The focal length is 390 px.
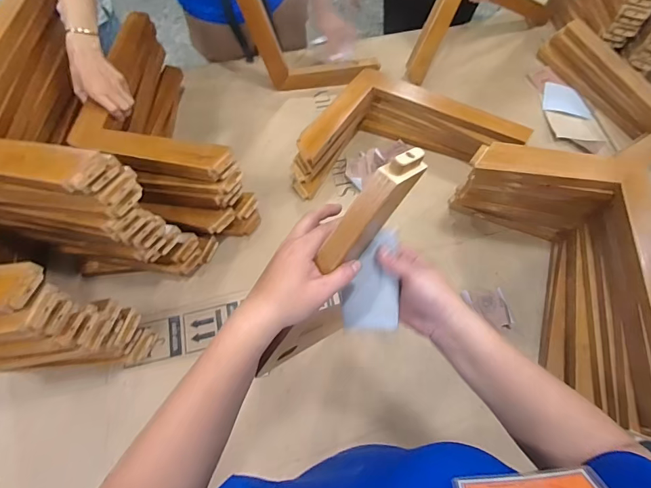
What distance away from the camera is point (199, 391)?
0.384 m

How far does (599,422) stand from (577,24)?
1087mm

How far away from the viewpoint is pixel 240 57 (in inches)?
47.49

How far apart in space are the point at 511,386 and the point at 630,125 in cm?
93.4

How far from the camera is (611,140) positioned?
989mm

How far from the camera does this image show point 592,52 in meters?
0.981

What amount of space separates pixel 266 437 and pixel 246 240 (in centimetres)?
44.3

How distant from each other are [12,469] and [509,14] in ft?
5.828

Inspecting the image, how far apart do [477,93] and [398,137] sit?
0.303 meters

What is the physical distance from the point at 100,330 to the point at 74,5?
627 millimetres

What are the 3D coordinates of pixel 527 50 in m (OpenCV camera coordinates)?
(0.611, -0.585, 1.121)

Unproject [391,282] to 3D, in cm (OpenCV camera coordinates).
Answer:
(7.6, 4.4, 44.1)

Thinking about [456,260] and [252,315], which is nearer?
[252,315]

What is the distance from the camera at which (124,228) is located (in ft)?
2.443

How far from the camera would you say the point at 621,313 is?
0.627 metres

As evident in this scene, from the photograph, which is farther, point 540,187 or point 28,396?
point 28,396

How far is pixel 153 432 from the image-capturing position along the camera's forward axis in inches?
15.45

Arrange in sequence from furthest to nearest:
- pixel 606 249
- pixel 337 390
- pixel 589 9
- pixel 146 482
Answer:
pixel 589 9, pixel 337 390, pixel 606 249, pixel 146 482

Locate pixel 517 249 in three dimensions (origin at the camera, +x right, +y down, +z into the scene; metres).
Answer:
(0.451, 0.013, 0.879)

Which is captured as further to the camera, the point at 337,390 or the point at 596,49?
the point at 596,49

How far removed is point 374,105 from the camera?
3.363ft

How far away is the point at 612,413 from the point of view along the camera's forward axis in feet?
1.994

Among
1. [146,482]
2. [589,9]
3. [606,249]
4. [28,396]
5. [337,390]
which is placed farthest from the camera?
[589,9]
